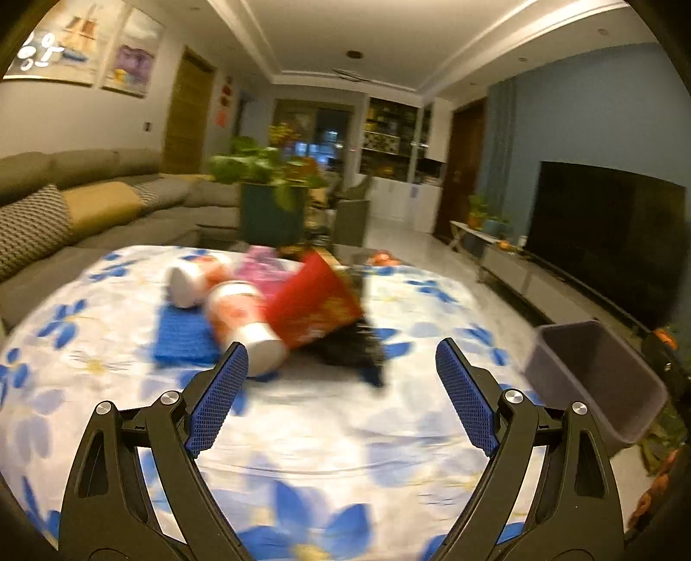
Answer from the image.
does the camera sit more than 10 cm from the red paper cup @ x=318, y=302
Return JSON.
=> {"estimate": true}
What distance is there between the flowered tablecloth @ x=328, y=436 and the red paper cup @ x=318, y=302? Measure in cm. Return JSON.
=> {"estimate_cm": 11.6}
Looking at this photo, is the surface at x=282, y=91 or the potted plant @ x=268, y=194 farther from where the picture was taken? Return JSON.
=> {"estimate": "surface at x=282, y=91"}
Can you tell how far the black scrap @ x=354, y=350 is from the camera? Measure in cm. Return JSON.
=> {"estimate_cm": 25.1}
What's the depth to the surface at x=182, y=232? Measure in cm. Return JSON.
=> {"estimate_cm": 127.5}
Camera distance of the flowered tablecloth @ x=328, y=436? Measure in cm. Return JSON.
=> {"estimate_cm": 18.2}
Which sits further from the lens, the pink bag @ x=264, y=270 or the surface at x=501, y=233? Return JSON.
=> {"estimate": "surface at x=501, y=233"}
